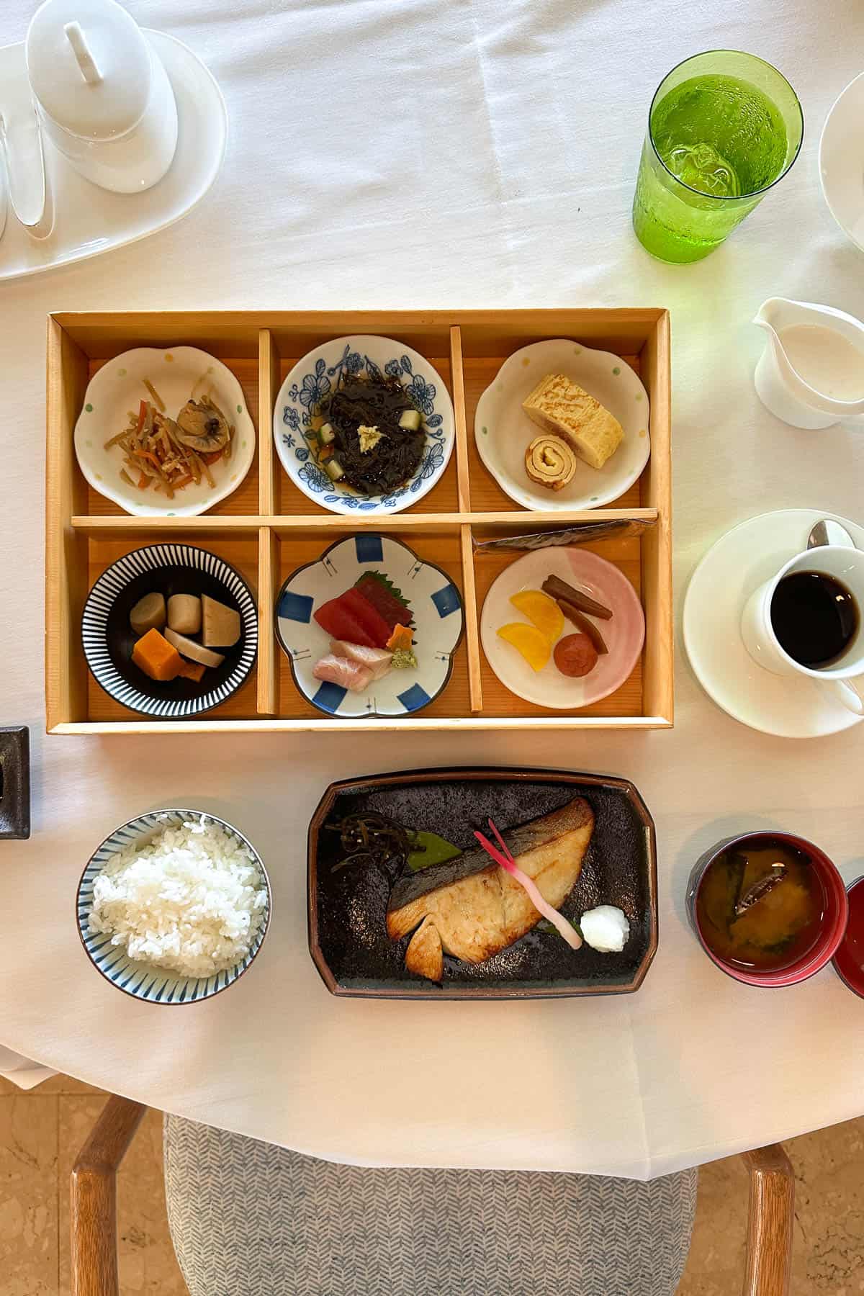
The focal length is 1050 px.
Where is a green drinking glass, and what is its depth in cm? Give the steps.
Pixel: (711, 150)
Opposite edges: (659, 257), (760, 60)
Span in the image = sqrt((760 - 659)**2 + (257 - 60)**2) = 221 px
Physical span ~ 13.0 cm
Distance = focal length * physical span / span in the image = 1050 * 13.0 / 221 = 61.8 cm
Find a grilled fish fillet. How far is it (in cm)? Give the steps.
Pixel: (489, 893)
Opposite edges: (395, 939), (592, 826)
Span in the image = sqrt((592 - 395)**2 + (939 - 826)**2) = 227 px
Physical span ~ 13.4 cm
Distance = focal length * physical span / span in the image = 1050 * 13.4 / 227 = 62.0 cm
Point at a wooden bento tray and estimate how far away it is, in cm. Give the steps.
Pixel: (304, 528)
Opposite edges: (45, 518), (667, 502)
Span in the image = sqrt((667 - 45)**2 + (518 - 502)**2) = 622 px
Physical span ~ 36.9 cm
Distance = focal length * physical span / span in the image = 1050 * 36.9 / 622 = 62.3 cm
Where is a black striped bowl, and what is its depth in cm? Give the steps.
Pixel: (145, 972)
Opposite edges: (137, 816), (171, 1004)
Span in the image = sqrt((171 - 137)**2 + (1004 - 816)**2) = 191 px
Physical span ~ 10.7 cm
Distance = focal length * physical span / span in the image = 1050 * 10.7 / 191 = 58.8 cm
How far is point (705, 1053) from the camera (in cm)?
61.8
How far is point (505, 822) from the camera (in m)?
0.63
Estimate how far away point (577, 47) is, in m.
0.65
